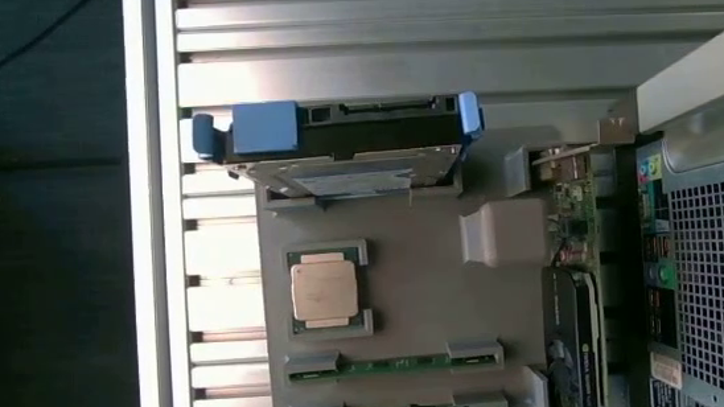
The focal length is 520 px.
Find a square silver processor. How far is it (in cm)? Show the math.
Position in the image: (324, 278)
Edge pixels: (322, 254), (327, 327)
Apparent size = √((327 - 322)² + (327 - 254)²) = 73 px
Actual size ≈ 4.9 cm
Depth = focal length × actual size / apparent size = 520 × 4.9 / 73 = 34.9 cm
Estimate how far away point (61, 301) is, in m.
1.21
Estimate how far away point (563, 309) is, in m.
0.31
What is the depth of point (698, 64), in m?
0.26
